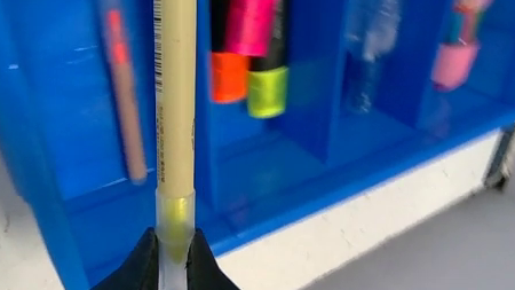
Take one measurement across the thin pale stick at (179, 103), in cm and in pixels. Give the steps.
Real span ≈ 1.1 cm
Opposite edges: (156, 103), (195, 103)
Span in the image = 195 - 156 = 39 px
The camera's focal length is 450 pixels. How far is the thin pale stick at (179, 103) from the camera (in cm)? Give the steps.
Distance = focal length × real span / span in the image = 450 × 1.1 / 39 = 12.7 cm
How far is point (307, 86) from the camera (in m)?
0.274
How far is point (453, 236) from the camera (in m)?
0.578
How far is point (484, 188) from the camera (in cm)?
62.8
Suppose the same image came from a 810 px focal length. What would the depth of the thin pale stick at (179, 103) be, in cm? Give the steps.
Distance = focal length × real span / span in the image = 810 × 1.1 / 39 = 22.8 cm
